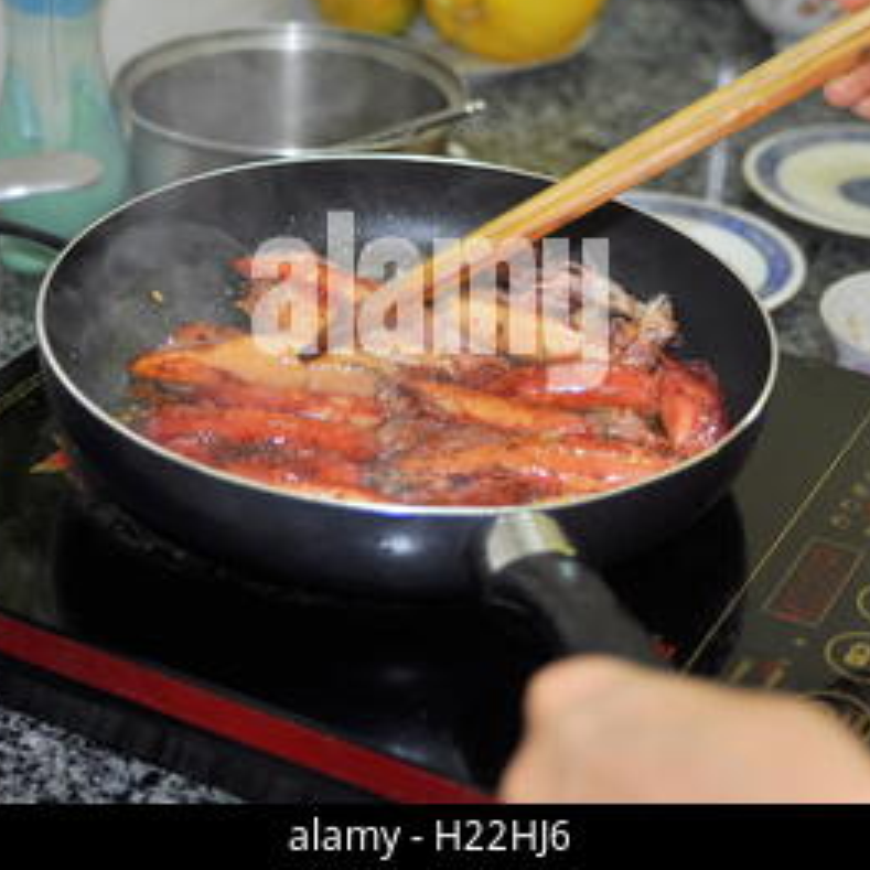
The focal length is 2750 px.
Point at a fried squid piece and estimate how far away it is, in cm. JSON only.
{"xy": [544, 464], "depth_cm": 96.2}
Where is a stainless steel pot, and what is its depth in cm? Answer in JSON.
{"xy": [276, 97], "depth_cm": 127.0}
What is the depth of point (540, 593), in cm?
83.4
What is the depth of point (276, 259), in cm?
107.3
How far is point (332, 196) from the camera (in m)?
1.095
